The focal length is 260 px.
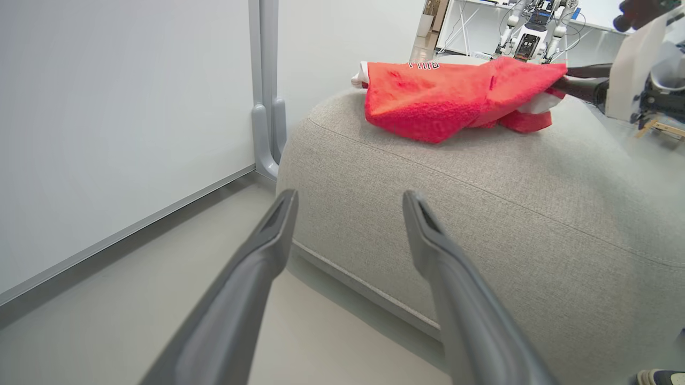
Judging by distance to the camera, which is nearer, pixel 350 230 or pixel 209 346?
pixel 209 346

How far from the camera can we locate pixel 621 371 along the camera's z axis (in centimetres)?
26.9

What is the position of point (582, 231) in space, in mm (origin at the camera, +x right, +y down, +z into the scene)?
(249, 50, 263)

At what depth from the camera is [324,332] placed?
1.478 feet

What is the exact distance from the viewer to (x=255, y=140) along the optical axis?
66.1 centimetres

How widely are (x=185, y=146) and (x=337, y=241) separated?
359mm

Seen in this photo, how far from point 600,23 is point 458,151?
12.054ft

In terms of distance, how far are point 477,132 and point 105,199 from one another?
587 millimetres

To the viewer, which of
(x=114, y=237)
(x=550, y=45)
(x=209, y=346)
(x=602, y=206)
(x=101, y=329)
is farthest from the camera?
(x=550, y=45)

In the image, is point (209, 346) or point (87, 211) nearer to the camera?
point (209, 346)

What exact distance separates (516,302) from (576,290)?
0.195 feet

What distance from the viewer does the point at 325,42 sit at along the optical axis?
0.74 m

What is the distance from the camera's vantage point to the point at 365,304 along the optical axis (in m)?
0.50

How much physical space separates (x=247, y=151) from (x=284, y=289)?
35.1 centimetres

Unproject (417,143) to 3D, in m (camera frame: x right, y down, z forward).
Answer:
(0.095, -0.052, 0.335)

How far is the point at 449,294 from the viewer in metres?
0.07

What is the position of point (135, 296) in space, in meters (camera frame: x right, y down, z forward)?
(-0.365, 0.200, 0.443)

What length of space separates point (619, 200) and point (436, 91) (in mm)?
241

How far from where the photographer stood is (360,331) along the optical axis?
1.507 feet

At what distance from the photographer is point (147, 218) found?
0.50m

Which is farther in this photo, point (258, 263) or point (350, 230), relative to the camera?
point (350, 230)

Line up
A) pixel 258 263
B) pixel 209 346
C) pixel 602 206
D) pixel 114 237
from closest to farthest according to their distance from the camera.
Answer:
pixel 209 346, pixel 258 263, pixel 602 206, pixel 114 237

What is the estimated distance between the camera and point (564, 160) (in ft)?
1.05
